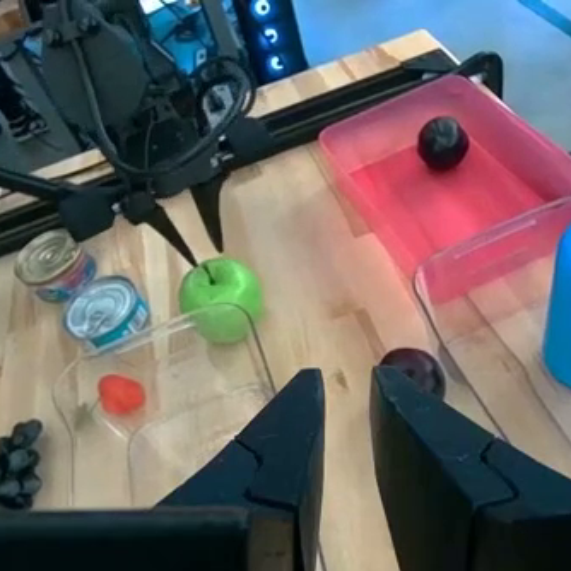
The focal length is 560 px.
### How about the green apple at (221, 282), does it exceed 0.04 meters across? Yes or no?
Yes.

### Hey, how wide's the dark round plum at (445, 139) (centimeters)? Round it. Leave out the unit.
5

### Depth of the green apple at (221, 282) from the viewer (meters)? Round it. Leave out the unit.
0.53

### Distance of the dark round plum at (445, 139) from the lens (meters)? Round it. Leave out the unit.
0.62

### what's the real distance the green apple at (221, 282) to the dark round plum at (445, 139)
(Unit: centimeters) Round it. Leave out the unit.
30

